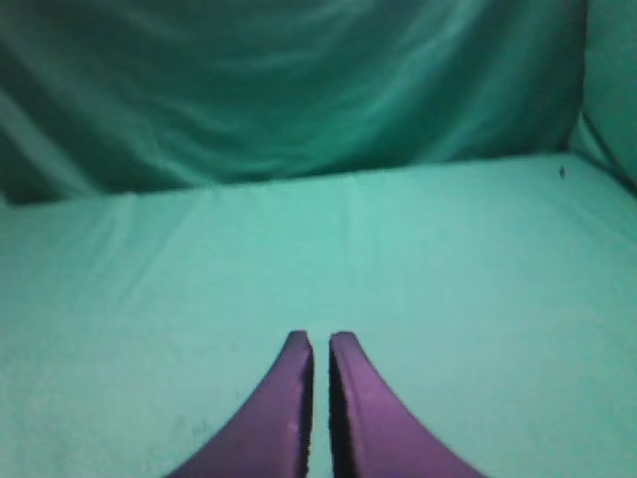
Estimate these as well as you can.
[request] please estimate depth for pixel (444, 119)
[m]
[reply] 0.705
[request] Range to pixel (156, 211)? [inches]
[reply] 28.5
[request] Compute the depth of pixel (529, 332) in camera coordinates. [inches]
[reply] 15.0
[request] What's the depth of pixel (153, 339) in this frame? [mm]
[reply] 450
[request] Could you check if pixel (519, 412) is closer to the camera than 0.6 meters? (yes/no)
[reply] yes
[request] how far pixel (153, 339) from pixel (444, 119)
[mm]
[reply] 489
